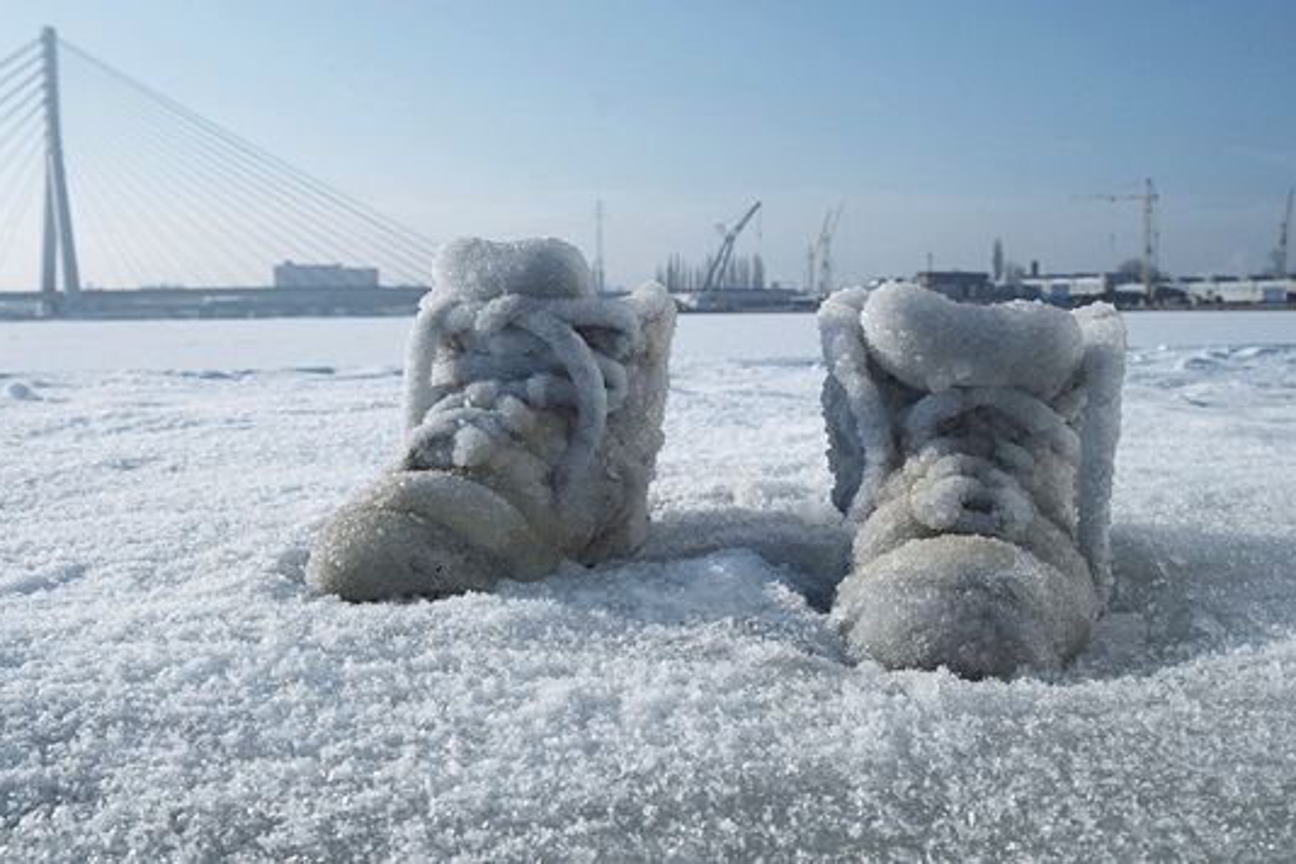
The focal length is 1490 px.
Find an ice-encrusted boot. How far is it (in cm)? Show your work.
Pixel: (972, 474)
Edge pixels: (957, 304), (986, 673)
Apparent span = sqrt((986 - 957)**2 + (673 - 304)**2) = 370 px
True span ~ 18.9 cm
Depth = focal length * true span / apparent span = 1490 * 18.9 / 370 = 76.1 cm
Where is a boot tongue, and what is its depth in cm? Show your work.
Pixel: (969, 340)
Edge pixels: (862, 326), (1081, 355)
Apparent span = sqrt((1081 - 862)**2 + (355 - 326)**2) = 221 px
True span ~ 11.6 cm
Depth = focal length * true span / apparent span = 1490 * 11.6 / 221 = 78.2 cm
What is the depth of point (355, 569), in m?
0.708
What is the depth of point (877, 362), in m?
0.822
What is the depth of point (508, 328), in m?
0.850
